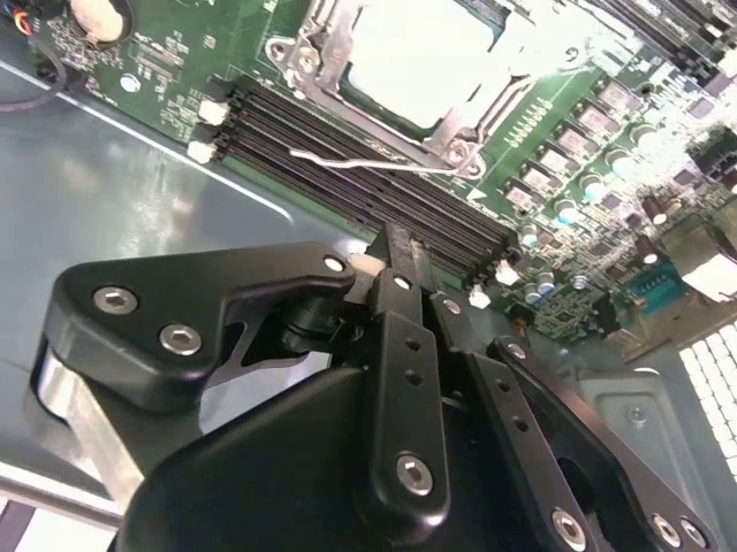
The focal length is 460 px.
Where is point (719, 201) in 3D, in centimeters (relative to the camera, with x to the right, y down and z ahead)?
(15.1, -3.1, 19.3)

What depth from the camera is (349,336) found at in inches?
4.36

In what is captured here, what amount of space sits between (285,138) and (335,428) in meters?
0.16

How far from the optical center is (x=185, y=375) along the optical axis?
0.216ft

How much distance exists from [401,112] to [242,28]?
7.0 centimetres

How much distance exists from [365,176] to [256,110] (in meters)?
0.06

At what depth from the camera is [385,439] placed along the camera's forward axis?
0.216 ft

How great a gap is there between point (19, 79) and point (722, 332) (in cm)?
31.8

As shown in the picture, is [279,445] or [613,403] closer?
[279,445]

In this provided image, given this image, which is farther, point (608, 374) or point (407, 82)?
point (608, 374)

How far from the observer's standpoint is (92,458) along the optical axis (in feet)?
0.23

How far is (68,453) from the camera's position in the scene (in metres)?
0.08

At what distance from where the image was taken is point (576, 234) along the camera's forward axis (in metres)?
0.22

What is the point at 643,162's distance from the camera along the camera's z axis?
0.613ft

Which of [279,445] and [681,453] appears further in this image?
[681,453]

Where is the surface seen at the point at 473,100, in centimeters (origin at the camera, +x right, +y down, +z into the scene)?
(4.1, -6.7, 17.5)

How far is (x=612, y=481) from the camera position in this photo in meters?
0.09

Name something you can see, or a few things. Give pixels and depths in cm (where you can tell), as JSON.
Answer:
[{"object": "wire lever", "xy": [369, 163]}, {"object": "cpu", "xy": [420, 59], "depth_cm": 16.6}]
